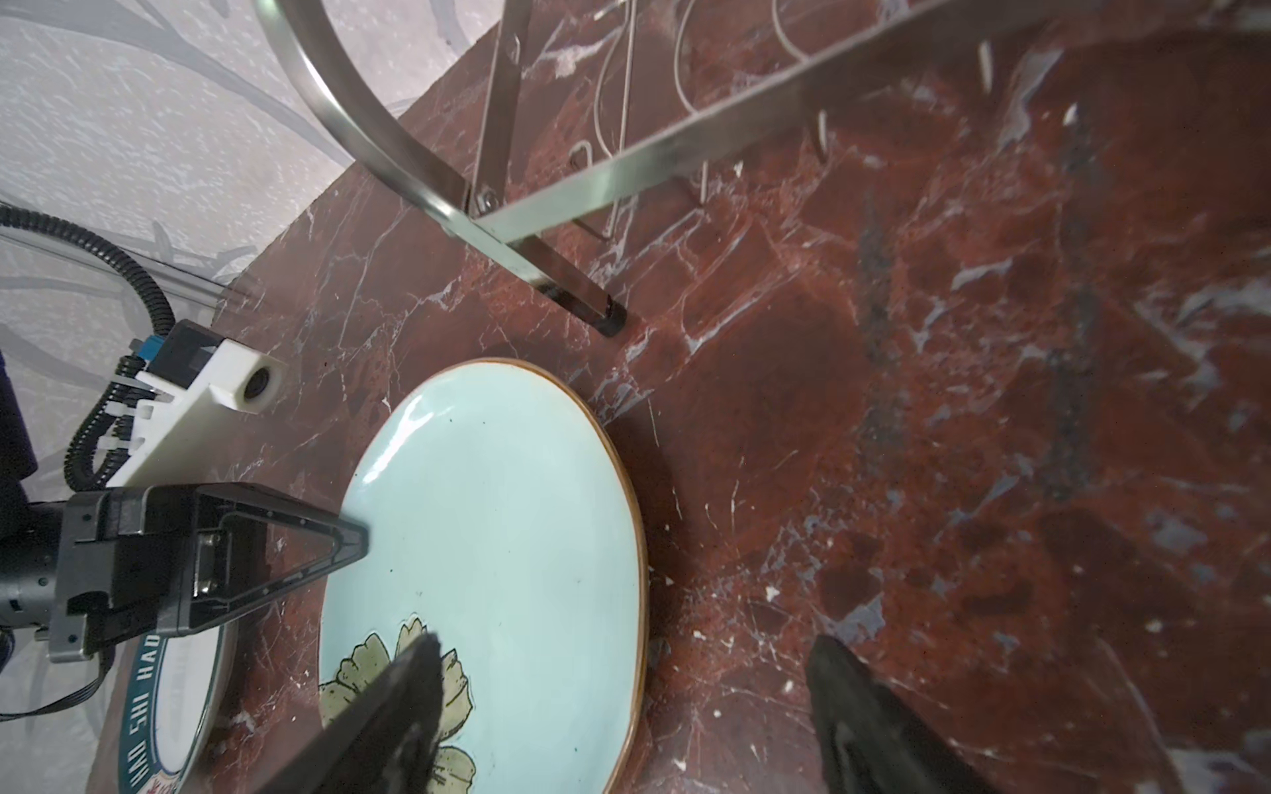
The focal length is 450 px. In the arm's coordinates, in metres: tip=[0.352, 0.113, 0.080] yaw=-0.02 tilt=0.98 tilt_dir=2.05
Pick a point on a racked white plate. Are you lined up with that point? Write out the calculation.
Racked white plate: at (492, 497)
Going straight down, the gripper lands at: (736, 625)
Error right in the picture ≈ -0.114 m
Error up in the picture ≈ 0.048 m
Picture right, in the arm's axes = (cos(yaw), sin(yaw)) = (cos(-0.02), sin(-0.02)) = (1.000, -0.020)
Picture up, in the arm's axes = (-sin(yaw), cos(yaw)) = (0.020, 1.000)
Move = error right * picture right + error up * picture up = -0.114 * (1.000, -0.020) + 0.048 * (0.020, 1.000) = (-0.113, 0.050) m
New position = tip + move = (0.352, 0.113) + (-0.113, 0.050) = (0.239, 0.163) m
Length of the move = sqrt((-0.113)^2 + 0.050^2) = 0.124 m
Lined up (within 0.02 m)? 0.124 >= 0.02, so no
